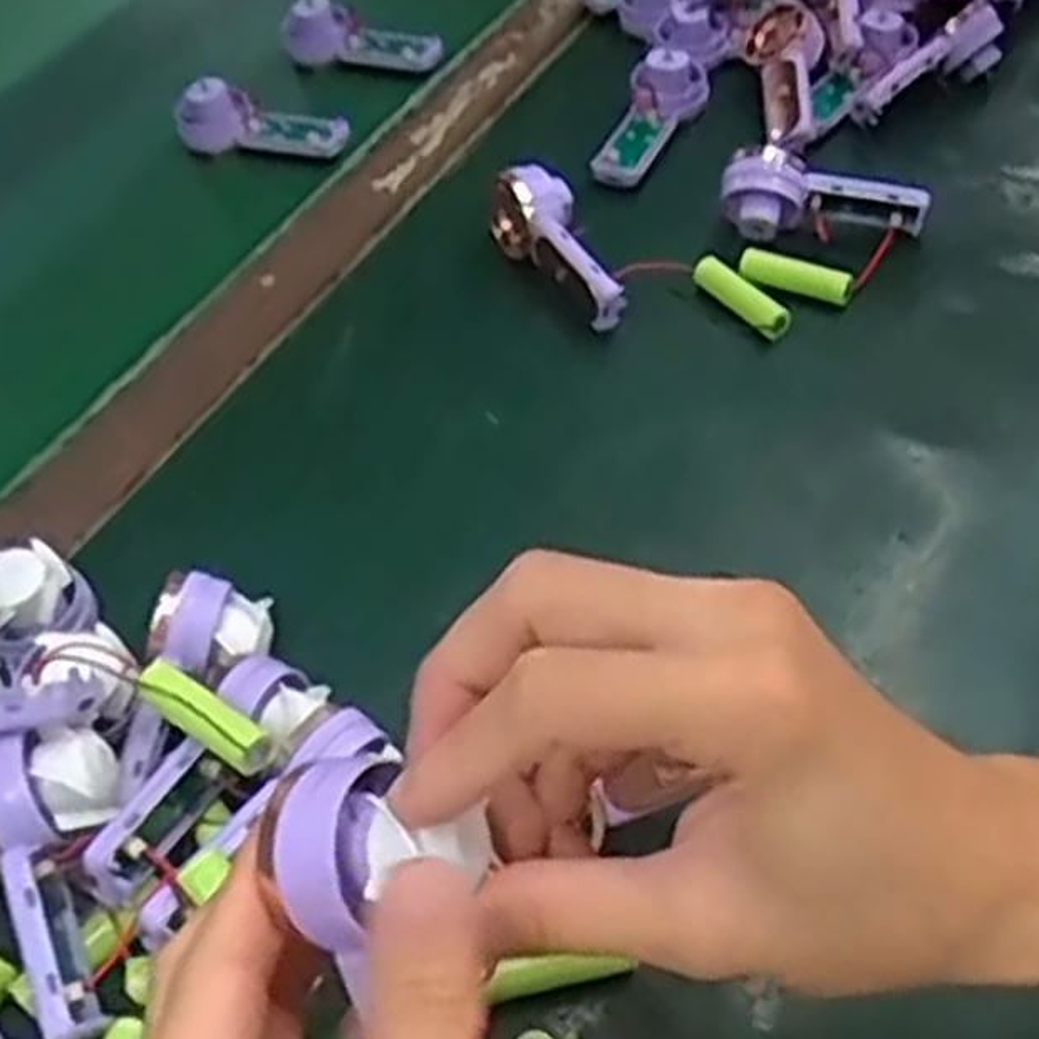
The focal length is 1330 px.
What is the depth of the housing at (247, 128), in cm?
69.3
